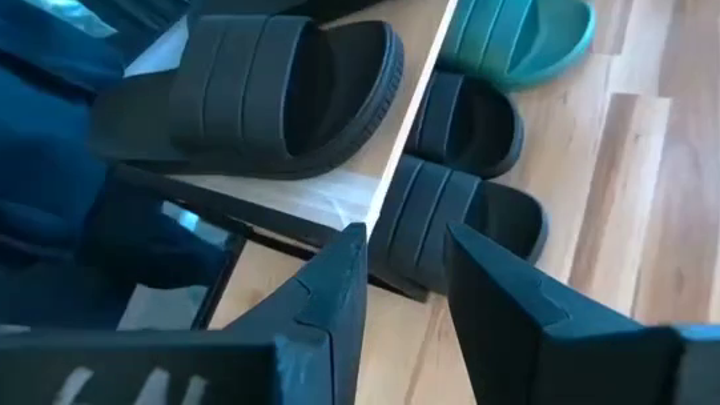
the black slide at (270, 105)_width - 102mm
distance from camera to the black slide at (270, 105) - 250mm
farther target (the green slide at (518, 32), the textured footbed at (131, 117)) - The green slide
